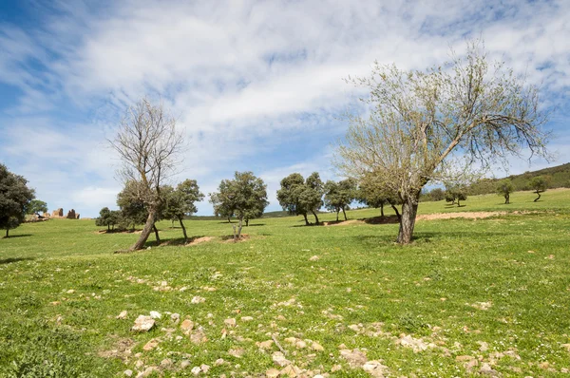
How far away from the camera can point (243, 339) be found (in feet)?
27.4

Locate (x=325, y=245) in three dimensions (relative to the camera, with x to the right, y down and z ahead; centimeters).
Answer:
(350, 490, 2648)

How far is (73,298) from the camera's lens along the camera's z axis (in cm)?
1169

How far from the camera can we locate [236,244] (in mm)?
31203

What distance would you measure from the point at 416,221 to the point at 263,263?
38.2 metres

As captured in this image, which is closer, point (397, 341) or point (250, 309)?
point (397, 341)

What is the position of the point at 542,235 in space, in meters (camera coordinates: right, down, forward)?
(20.57, 3.68, 24.36)

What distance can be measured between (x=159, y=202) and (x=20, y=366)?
28576 mm

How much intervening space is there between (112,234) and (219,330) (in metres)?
75.0

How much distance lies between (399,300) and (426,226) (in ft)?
102

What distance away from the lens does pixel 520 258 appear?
16.6 m

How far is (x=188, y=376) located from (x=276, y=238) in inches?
1112

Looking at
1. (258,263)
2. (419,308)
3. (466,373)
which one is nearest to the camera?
(466,373)

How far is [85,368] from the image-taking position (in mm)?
6703

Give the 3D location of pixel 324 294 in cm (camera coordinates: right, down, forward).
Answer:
(158, 424, 1222)

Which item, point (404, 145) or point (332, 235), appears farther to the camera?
point (332, 235)

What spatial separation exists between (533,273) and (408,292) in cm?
644

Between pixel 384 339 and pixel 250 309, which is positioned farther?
pixel 250 309

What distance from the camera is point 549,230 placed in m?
27.3

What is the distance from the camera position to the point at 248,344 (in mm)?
8078

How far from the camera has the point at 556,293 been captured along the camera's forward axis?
36.4 feet

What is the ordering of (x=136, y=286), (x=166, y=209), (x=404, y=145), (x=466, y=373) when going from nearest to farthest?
(x=466, y=373)
(x=136, y=286)
(x=404, y=145)
(x=166, y=209)

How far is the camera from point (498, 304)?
10539 mm
